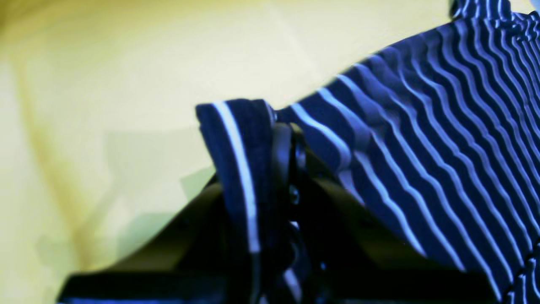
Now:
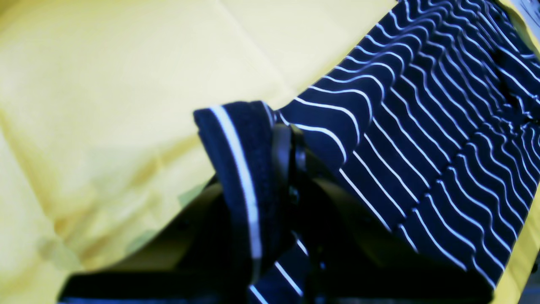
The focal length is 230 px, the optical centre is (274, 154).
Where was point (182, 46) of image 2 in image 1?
[262, 79]
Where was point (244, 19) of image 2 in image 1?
[329, 55]
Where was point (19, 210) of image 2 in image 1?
[54, 258]
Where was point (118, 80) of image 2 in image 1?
[190, 110]
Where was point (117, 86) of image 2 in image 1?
[187, 117]
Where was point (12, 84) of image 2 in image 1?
[75, 101]
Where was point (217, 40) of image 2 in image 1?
[299, 76]
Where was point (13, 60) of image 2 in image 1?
[81, 73]
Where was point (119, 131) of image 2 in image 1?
[182, 173]
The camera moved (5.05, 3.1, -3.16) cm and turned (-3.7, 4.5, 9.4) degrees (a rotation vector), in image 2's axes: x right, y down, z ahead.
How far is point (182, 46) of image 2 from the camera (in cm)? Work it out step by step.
In image 1: (262, 79)
Lens distortion: small
With the camera's turn undone = (262, 79) rotated by (3.7, -4.5, -9.4) degrees = (230, 66)
Shift in x = 230 - 182 = 48 px
Pixels from centre = 230 - 274 = -44 px
Depth = (focal length · move right - pixels from centre · move ahead) / shift = (230 · 5.05 - (-44) · (-3.16)) / 48 = (1161.5 - 139.04) / 48 = 1022.46 / 48 = 21.3 cm
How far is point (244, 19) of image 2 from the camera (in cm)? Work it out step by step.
In image 1: (329, 55)
Lens distortion: small
With the camera's turn undone = (329, 55) rotated by (3.7, -4.5, -9.4) degrees = (293, 32)
Shift in x = 293 - 244 = 49 px
Pixels from centre = 293 - 274 = 19 px
Depth = (focal length · move right - pixels from centre · move ahead) / shift = (230 · 5.05 - 19 · (-3.16)) / 49 = (1161.5 - (-60.04)) / 49 = 1221.54 / 49 = 24.9 cm
